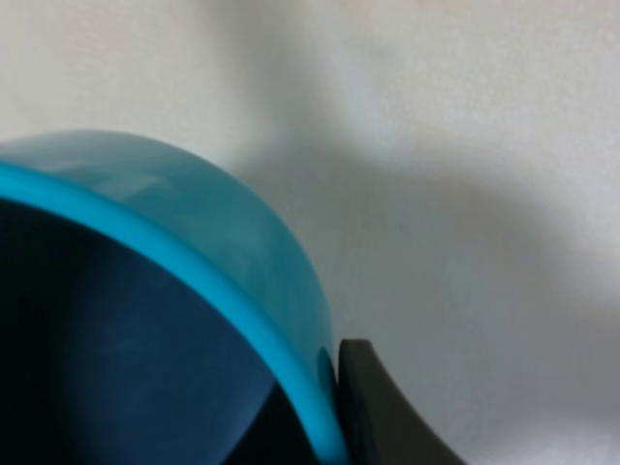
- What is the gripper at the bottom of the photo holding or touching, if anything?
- The rim of a round container
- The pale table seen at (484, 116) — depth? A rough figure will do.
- 18 cm
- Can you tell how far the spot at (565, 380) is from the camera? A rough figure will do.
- 20 cm
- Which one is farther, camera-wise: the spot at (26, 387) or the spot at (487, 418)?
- the spot at (487, 418)
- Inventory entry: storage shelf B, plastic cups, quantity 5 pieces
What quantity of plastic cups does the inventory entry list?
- 5 pieces
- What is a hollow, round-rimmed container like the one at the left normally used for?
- It is normally used for holding things such as food, drink or small items.
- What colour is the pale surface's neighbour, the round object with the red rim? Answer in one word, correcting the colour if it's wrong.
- Blue
